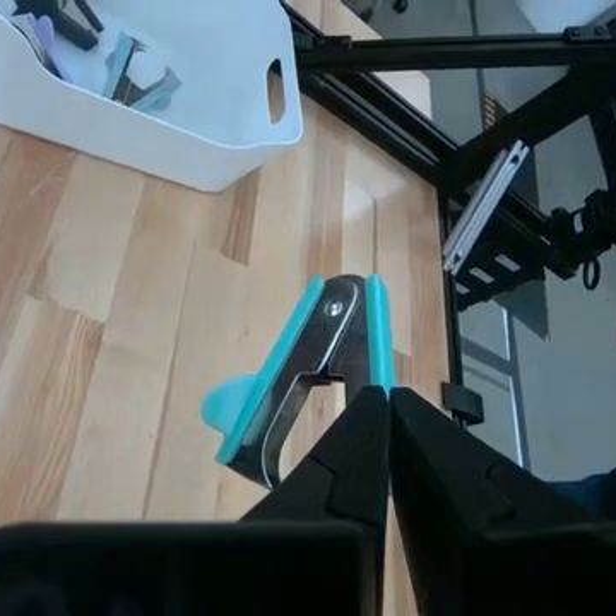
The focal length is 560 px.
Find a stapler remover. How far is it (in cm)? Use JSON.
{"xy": [308, 367], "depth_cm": 13.4}
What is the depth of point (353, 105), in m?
0.553
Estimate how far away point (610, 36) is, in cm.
47.7
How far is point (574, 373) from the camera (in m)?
2.757
